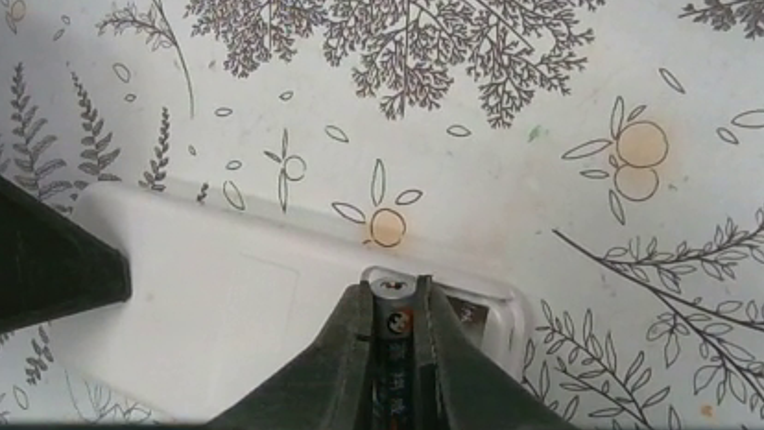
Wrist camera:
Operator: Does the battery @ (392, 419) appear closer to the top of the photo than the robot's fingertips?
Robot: no
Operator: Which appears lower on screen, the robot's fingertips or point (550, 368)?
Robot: point (550, 368)
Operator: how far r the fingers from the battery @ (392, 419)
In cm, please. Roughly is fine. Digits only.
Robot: 2
